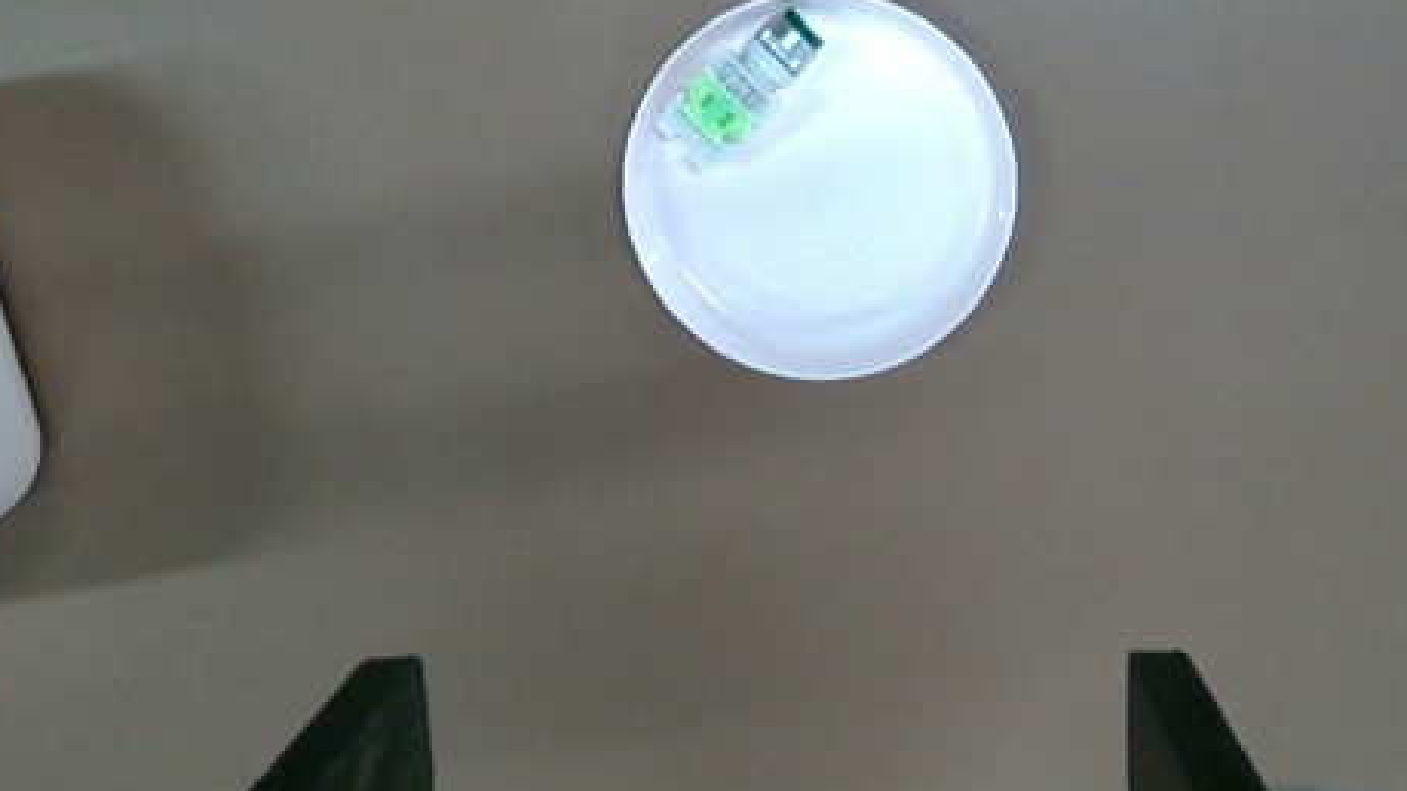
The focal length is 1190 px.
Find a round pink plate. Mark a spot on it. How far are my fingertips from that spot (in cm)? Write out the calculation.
Where the fingertips would meet: pixel (778, 672), depth ~ 16.4 cm
Round pink plate: pixel (865, 240), depth ~ 57.4 cm
Ahead = object depth - fingertip depth = 57.4 - 16.4 = 41.0 cm
Right of the fingertips ~ 1.5 cm
Down from the fingertips ~ -6.0 cm
Total distance = sqrt(ahead**2 + right**2 + down**2) = sqrt(41.0**2 + 1.5**2 + (-6.0)**2) = 41.5 cm
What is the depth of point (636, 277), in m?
0.58
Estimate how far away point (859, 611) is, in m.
0.61
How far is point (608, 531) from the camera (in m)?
0.61
